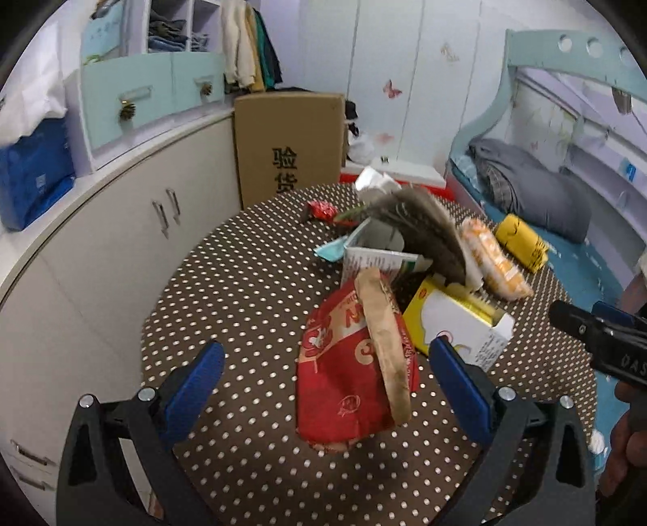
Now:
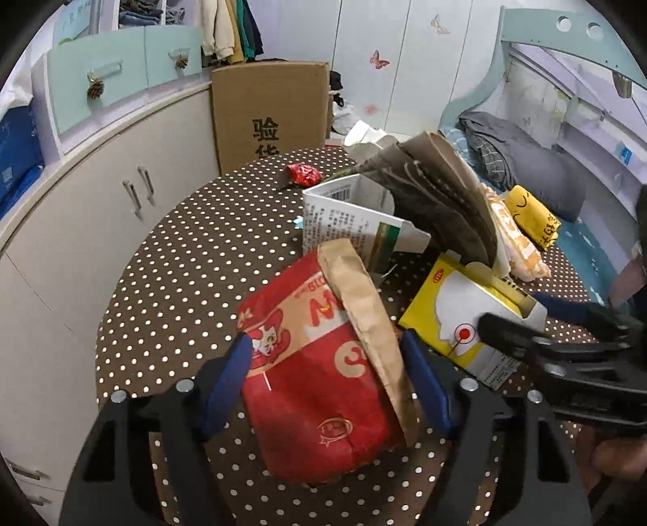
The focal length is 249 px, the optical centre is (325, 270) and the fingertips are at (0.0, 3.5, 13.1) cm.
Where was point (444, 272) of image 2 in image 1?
[427, 291]
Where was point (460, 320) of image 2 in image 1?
[441, 328]
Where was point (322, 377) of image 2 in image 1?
[346, 363]
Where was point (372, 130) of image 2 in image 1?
[378, 175]
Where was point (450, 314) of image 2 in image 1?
[432, 323]
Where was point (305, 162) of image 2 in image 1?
[323, 198]
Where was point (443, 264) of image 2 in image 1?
[427, 284]
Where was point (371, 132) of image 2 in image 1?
[377, 177]
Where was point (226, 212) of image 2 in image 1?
[256, 239]
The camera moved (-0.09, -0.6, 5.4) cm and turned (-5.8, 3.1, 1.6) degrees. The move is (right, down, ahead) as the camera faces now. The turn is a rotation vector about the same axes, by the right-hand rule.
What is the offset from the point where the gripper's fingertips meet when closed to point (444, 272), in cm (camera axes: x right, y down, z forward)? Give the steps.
Match in image 1: (427, 291)
Lens distortion: small
Without the rotation = (427, 291) rotated by (5.8, -3.1, -1.6) degrees = (412, 263)
Shift in x = 412 − 444 = -32 px
Pixels from centre = 412 − 325 = 87 px
Depth = (focal length × move right − pixels from centre × move ahead) / shift = (249 × (-0.09) − 87 × 5.4) / (-32) = (-22.41 − 469.8) / (-32) = -492.21 / (-32) = 15.4 cm
Right of the camera ≈ 8.0 cm
Down from the camera ≈ 0.2 cm
From the fingertips = (right, down, depth) − fingertips = (8.0, 0.2, 15.4) − (0.0, 3.5, 13.1) = (8.0, -3.3, 2.3) cm
Would the fingertips close on that exact spot? no
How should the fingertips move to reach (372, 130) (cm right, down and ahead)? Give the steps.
Match in image 1: (378, 175)
Lens distortion: too large to triangulate
Depth ≈ 19.6 cm
Right of the camera ≈ 4.3 cm
Down from the camera ≈ -12.6 cm
From the fingertips = (right, down, depth) − fingertips = (4.3, -12.6, 19.6) − (0.0, 3.5, 13.1) = (4.3, -16.1, 6.5) cm
Would the fingertips close on that exact spot? no
